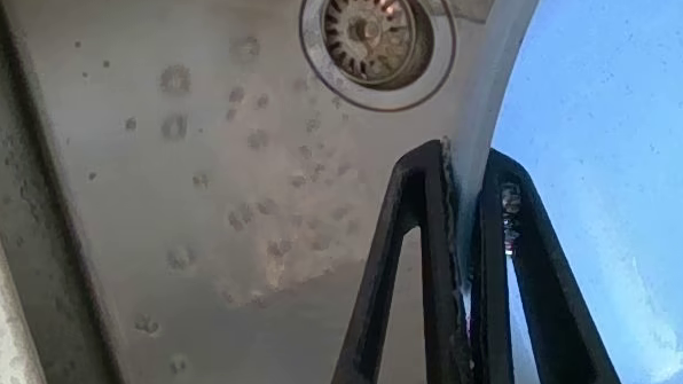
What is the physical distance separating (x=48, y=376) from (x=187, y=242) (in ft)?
0.73

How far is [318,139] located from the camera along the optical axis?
51.6cm

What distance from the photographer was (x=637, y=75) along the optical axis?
6.59 inches

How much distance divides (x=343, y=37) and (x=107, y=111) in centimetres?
17.0

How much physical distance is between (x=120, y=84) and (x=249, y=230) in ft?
0.41

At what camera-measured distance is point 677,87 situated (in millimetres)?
174

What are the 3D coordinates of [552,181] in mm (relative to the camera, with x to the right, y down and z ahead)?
(47, -2, 162)

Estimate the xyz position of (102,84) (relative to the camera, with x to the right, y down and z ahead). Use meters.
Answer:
(-0.150, -0.068, 0.480)

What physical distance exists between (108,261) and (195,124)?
4.07 inches

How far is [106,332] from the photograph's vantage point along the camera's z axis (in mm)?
458

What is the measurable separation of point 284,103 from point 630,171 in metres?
0.36

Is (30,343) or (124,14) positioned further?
(124,14)

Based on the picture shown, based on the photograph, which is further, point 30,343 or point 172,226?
point 172,226

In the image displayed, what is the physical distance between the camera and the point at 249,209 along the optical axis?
1.619 feet

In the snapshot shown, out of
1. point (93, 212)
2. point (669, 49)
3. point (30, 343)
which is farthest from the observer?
point (93, 212)

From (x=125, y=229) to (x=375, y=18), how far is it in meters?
0.23

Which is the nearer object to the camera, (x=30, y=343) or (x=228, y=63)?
(x=30, y=343)

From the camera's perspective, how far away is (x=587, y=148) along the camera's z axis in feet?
0.55

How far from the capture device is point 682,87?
17.5cm

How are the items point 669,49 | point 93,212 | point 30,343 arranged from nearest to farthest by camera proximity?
point 669,49 → point 30,343 → point 93,212

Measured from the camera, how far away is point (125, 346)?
0.46 meters

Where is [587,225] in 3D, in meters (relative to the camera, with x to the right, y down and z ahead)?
(0.058, 0.008, 0.172)

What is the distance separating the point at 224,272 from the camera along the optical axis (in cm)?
48.2
